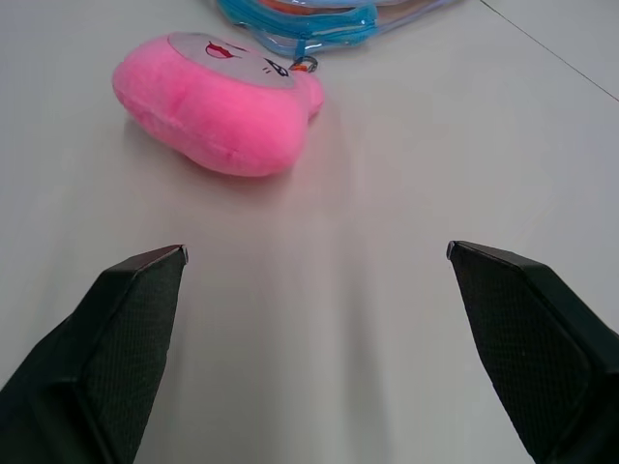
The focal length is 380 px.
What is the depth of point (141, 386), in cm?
7.2
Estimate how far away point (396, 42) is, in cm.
28.3
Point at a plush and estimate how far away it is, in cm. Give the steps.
Location: (207, 96)
Edges: (120, 64), (303, 139)
Apparent size = √((303 − 120)² + (139 − 64)²) = 198 px
True size ≈ 9.0 cm
Depth = focal length × true size ÷ apparent size = 380 × 9.0 ÷ 198 = 17.3 cm
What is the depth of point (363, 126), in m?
0.236
